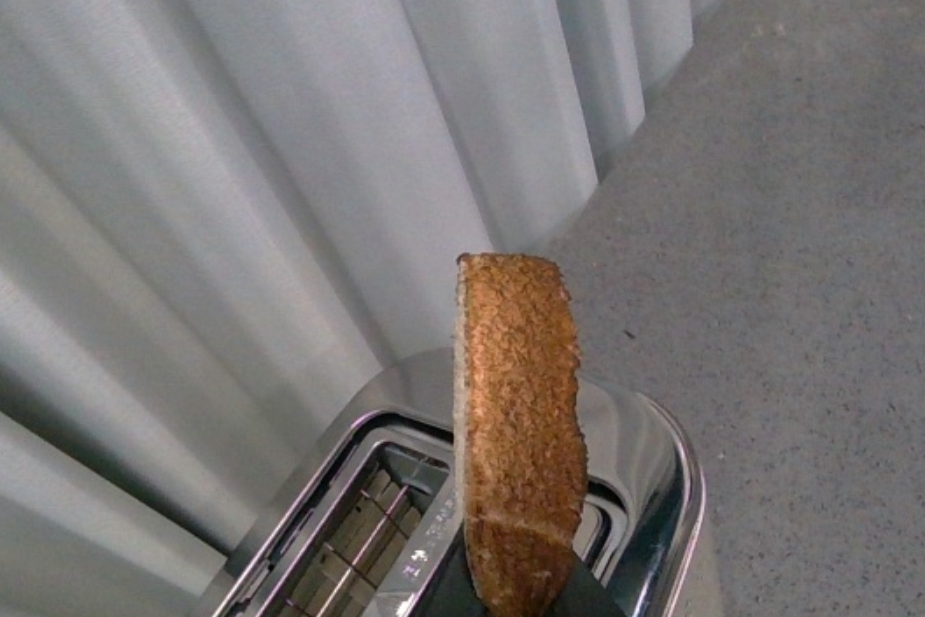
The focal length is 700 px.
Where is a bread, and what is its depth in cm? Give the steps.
Position in the image: (517, 435)
Opposite edges: (455, 471), (585, 465)
Span in the image = √((585 − 455)² + (471 − 465)²) = 130 px
Real span ≈ 1.6 cm
Depth = focal length × real span / span in the image = 700 × 1.6 / 130 = 8.6 cm
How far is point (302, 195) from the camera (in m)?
0.453
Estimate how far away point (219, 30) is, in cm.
38.0
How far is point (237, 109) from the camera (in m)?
0.388
